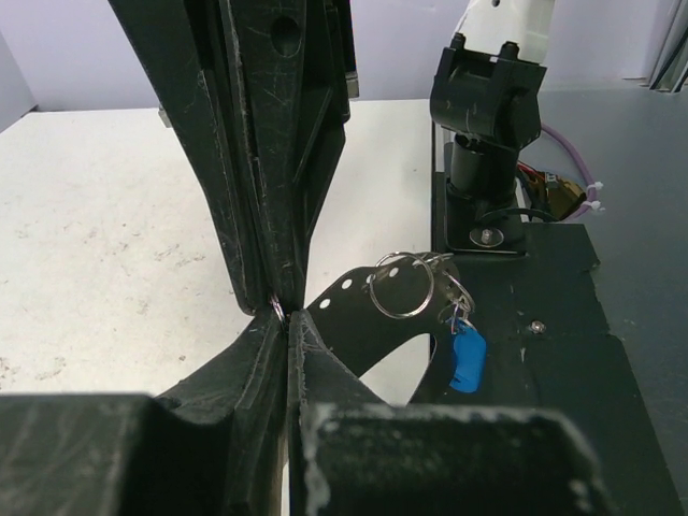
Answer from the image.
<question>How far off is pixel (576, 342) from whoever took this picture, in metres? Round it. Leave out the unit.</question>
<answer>0.36</answer>
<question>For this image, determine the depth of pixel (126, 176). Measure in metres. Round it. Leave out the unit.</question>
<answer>0.59</answer>
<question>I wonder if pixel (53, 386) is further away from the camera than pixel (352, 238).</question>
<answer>Nope</answer>
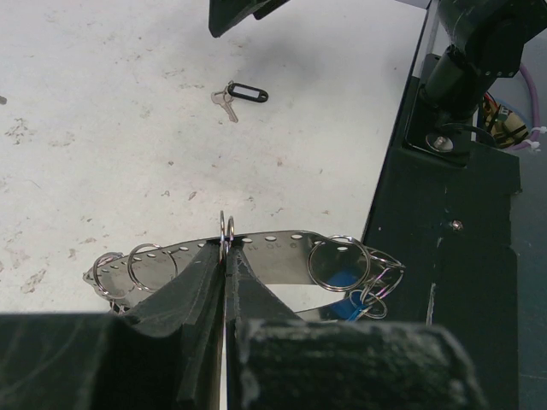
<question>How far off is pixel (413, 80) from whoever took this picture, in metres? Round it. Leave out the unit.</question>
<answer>0.50</answer>
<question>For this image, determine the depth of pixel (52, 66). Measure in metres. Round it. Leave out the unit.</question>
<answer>0.41</answer>
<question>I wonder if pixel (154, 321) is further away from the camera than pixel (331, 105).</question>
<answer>Nope</answer>
